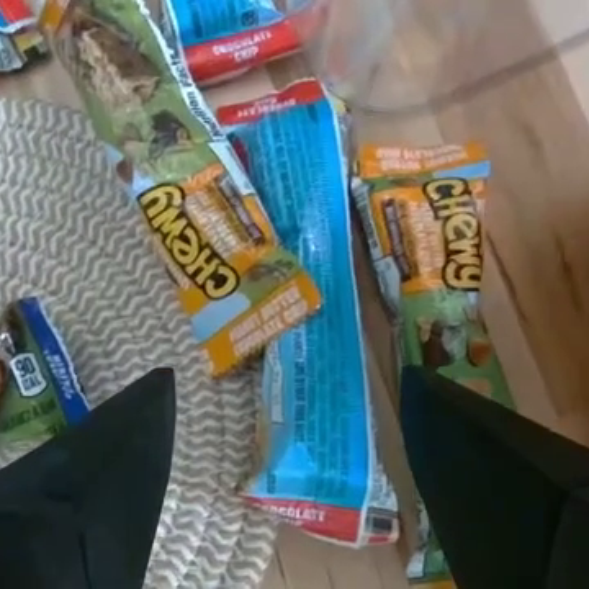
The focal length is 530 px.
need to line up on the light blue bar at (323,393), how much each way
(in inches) 0.4 right, 0.7 down
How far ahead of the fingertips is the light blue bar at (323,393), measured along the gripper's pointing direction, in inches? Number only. 1.1
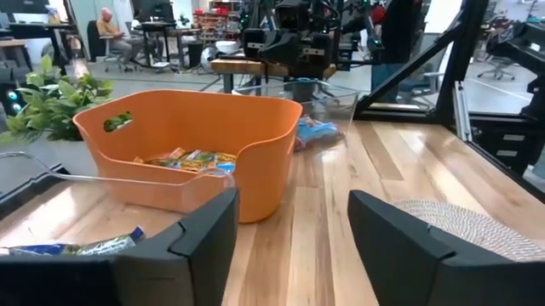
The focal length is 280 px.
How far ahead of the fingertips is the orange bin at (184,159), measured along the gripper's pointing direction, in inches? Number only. 12.5
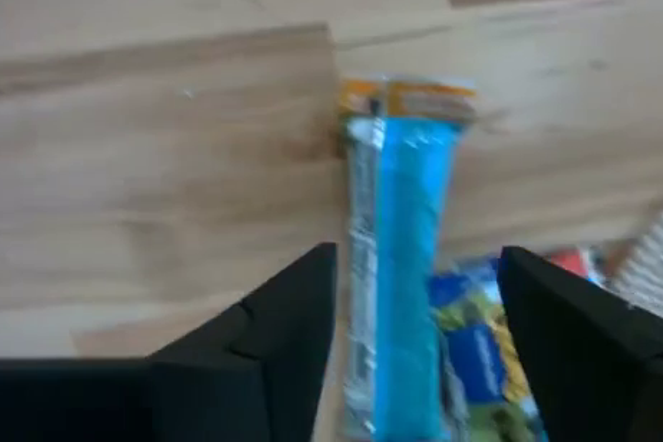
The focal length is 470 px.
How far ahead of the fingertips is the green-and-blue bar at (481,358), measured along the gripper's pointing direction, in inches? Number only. 1.2
